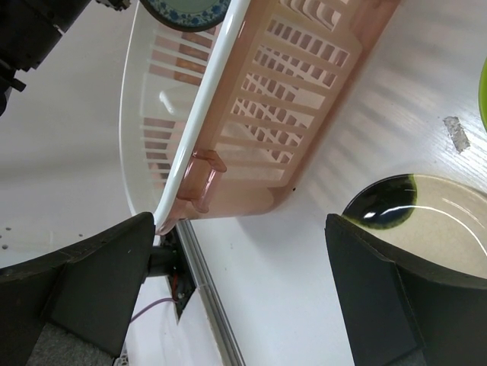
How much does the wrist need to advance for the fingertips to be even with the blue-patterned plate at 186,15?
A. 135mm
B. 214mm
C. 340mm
C
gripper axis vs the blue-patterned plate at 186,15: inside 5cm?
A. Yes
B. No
B
